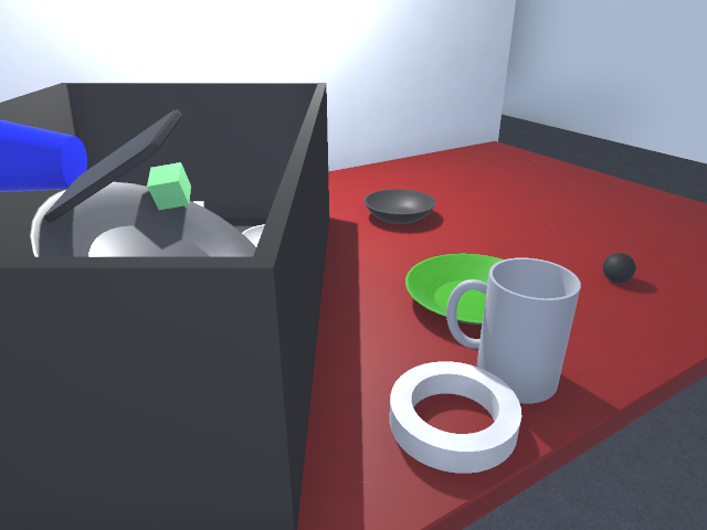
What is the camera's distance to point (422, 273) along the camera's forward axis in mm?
685

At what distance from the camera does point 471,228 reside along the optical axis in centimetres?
86.1

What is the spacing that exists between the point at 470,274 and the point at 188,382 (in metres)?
0.476

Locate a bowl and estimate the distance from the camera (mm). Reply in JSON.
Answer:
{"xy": [399, 204], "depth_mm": 930}

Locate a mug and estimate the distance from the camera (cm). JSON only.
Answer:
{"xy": [523, 324], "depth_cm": 45.8}

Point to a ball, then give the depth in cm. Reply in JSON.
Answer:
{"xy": [619, 267], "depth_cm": 67.7}

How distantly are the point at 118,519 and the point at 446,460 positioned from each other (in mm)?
242

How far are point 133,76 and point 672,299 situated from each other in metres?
0.858

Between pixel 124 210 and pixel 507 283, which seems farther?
pixel 124 210

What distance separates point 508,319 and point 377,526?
0.664 ft

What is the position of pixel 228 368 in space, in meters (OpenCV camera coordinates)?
(-0.071, 0.058, 0.297)

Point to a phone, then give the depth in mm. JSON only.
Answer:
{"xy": [115, 166], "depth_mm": 466}

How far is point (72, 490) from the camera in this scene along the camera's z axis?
0.343 metres

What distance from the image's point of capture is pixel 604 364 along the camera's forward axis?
1.794 feet

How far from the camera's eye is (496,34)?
122.2 cm

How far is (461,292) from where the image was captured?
51.0 cm

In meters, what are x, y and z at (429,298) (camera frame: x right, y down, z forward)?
(0.093, 0.041, 0.649)

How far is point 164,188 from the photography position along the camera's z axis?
0.617m

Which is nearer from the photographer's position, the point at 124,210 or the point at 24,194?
the point at 124,210

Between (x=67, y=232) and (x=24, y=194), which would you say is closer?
(x=67, y=232)

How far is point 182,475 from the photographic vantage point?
33.6cm
